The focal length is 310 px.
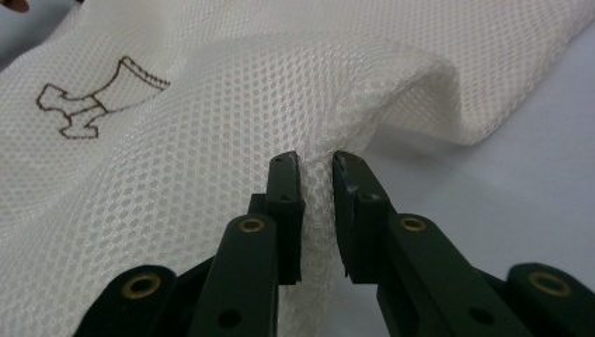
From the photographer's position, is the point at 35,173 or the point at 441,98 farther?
the point at 35,173

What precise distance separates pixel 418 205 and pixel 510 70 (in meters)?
0.08

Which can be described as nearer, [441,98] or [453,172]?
[441,98]

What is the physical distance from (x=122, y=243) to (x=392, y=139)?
0.14 meters

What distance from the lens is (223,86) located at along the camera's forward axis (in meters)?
0.15

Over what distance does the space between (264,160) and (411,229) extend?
0.07 m

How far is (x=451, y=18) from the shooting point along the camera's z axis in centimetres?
18.0

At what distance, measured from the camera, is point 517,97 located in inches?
5.86

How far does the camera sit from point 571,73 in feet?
0.53

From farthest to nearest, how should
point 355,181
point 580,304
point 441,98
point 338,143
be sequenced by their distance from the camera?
point 441,98 → point 338,143 → point 355,181 → point 580,304

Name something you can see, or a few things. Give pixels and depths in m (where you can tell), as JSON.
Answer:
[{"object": "fabric", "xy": [281, 106], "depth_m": 0.131}, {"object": "drawing", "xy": [94, 98]}]

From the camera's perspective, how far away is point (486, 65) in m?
0.16

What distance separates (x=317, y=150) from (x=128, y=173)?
80 millimetres

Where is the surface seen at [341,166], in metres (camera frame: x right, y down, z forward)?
(0.014, -0.001, 0.092)

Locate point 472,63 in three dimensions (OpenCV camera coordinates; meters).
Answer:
(0.096, -0.057, 0.164)

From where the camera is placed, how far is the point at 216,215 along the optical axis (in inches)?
4.41

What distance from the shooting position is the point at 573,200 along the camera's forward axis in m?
0.14

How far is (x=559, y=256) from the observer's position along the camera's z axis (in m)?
0.13
